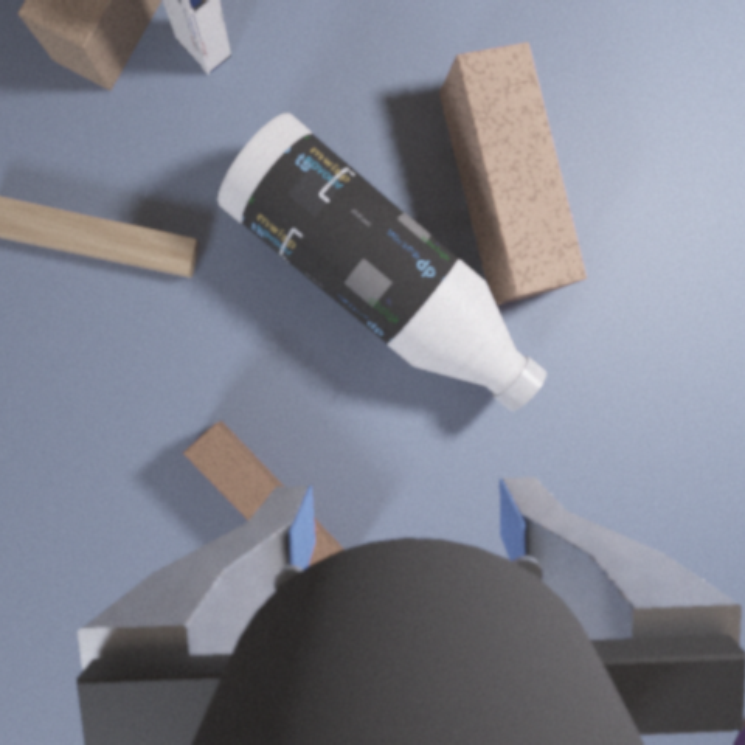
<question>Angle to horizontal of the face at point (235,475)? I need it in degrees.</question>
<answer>0</answer>
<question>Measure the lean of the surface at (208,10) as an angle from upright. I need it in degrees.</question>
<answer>0</answer>
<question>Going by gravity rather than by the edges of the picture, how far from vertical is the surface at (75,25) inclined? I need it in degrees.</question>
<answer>90</answer>
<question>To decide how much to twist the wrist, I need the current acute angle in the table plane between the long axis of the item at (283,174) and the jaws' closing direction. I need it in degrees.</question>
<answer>41</answer>
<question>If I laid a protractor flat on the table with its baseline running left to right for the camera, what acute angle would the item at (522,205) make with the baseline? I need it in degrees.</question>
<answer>76</answer>
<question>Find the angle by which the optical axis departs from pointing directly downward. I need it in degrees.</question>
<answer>7</answer>
